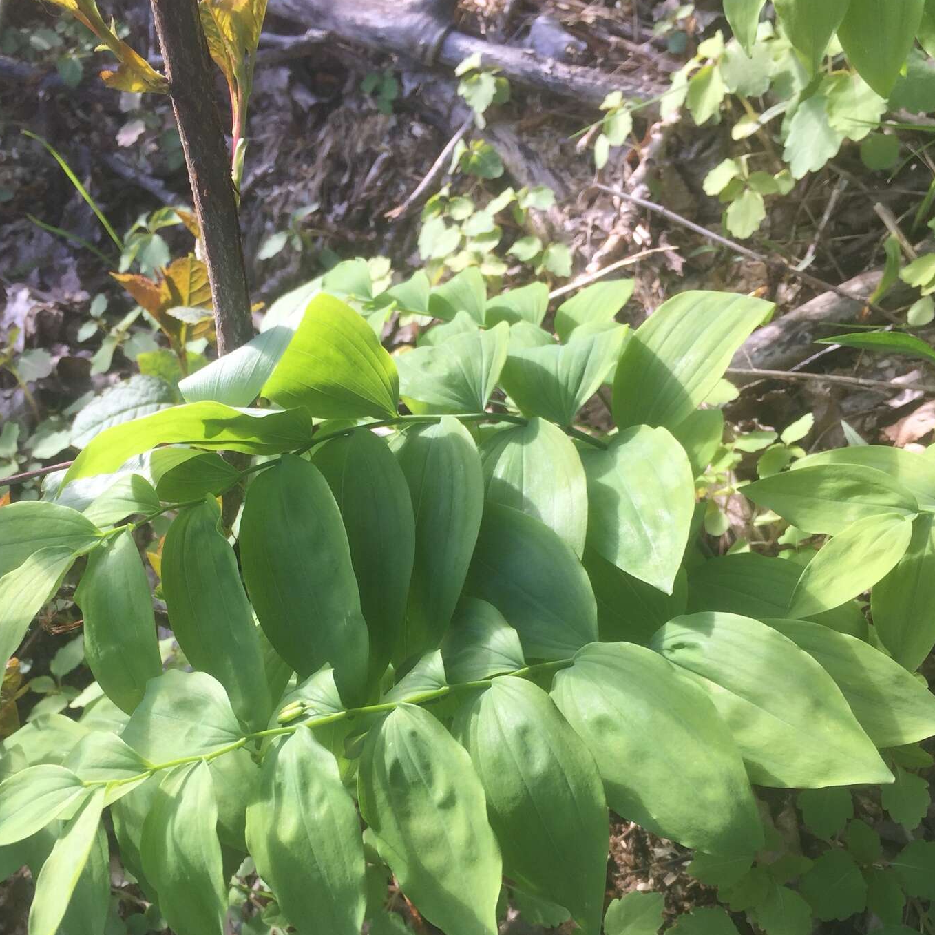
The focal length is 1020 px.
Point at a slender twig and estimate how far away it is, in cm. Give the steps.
Position in the image: (735, 244)
Opposite edges: (594, 182), (890, 317)
Size in pixels = √((890 - 594)² + (317 - 182)²) = 325 px
Physical size ≈ 22.0 cm
Depth = focal length · physical size / size in pixels = 1020 · 22.0 / 325 = 69.0 cm
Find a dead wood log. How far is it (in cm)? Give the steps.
Position in the image: (810, 326)
Opposite edges: (730, 370), (900, 281)
Size in pixels = √((900 - 730)² + (370 - 281)²) = 192 px
Physical size ≈ 12.2 cm
Depth = focal length · physical size / size in pixels = 1020 · 12.2 / 192 = 64.8 cm
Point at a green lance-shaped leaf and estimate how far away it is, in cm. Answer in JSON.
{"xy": [433, 827], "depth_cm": 32.4}
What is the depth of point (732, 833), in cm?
32.1
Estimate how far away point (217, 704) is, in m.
0.36
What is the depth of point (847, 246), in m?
0.68
